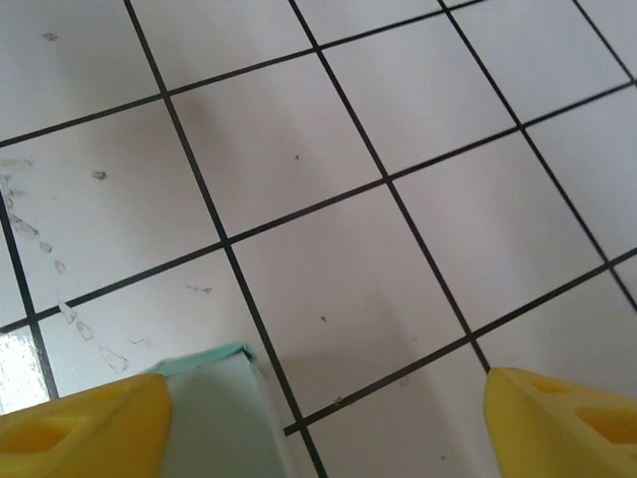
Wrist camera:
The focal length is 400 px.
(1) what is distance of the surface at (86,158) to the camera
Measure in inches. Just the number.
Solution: 8.7
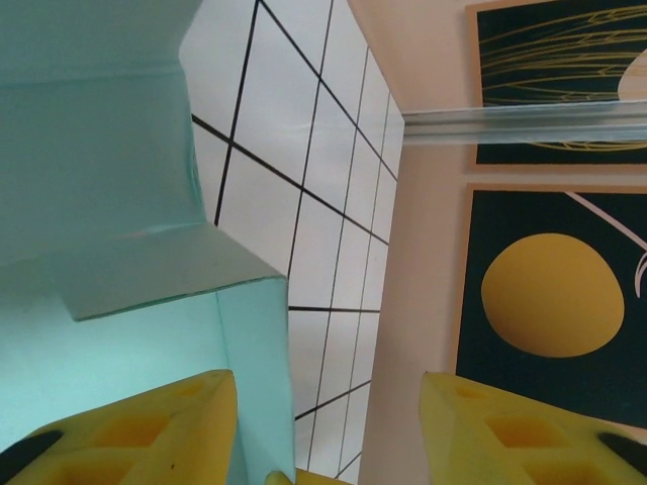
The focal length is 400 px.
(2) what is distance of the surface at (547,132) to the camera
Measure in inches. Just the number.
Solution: 23.5
